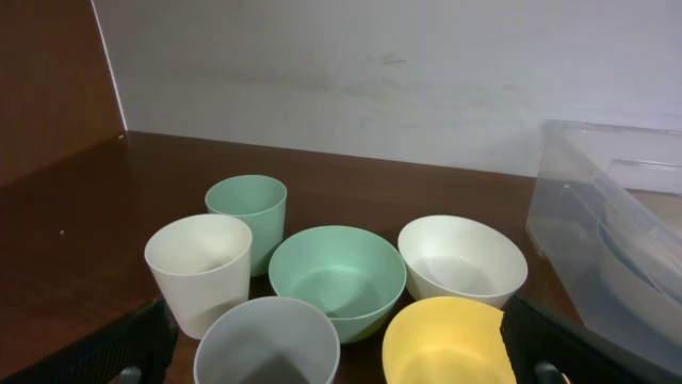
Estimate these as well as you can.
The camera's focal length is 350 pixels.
1. Is the spot at pixel (505, 91) farther from the camera than the spot at pixel (387, 155)? (Y/N)
N.
2. Is the spot at pixel (437, 354) farther from the camera than the spot at pixel (553, 117)? (Y/N)
N.
3. Is the spot at pixel (642, 339) farther from the camera than the spot at pixel (453, 18)? (Y/N)
N.
4. More than 100 cm between the camera and the spot at pixel (587, 25)? (Y/N)
N.
5. Distance from the spot at pixel (553, 117) to the spot at pixel (505, 91)? (Unit: cm) Reply in plain English.
Estimated: 8.9 cm.
6. how far the spot at pixel (642, 339) from the spot at pixel (587, 25)
(Unit: cm) Reply in plain English.
About 43.8 cm, straight-line.
